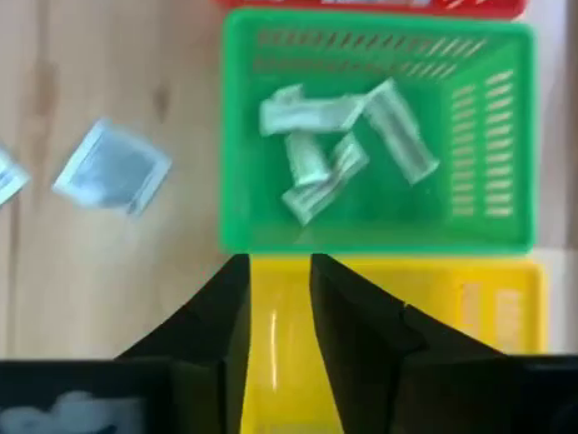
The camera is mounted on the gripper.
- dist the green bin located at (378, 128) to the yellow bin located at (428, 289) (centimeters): 10.2
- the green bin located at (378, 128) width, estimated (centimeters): 15.0
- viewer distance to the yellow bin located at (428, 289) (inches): 9.6
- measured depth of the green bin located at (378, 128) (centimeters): 24.5
